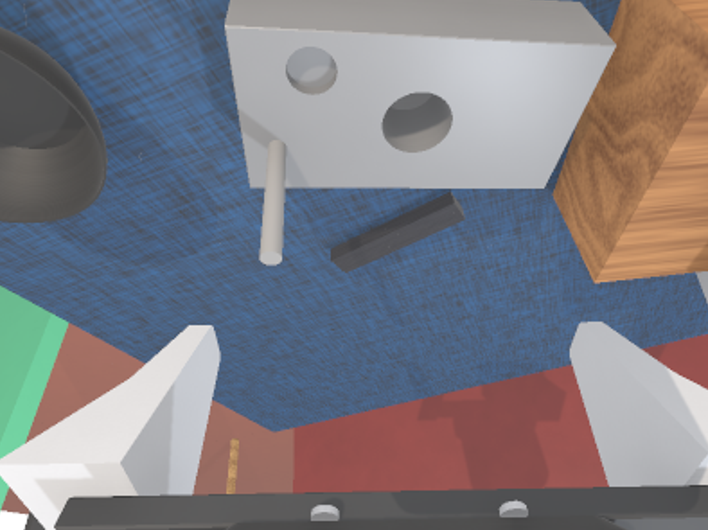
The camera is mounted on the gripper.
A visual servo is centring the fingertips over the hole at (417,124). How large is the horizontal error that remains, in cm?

2.3

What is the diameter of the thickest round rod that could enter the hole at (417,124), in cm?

3.2

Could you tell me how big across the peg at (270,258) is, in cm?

0.8

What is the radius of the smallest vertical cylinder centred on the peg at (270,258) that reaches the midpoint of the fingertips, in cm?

4.3

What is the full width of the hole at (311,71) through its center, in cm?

2.0

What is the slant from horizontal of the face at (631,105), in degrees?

90

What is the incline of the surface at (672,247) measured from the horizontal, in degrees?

0

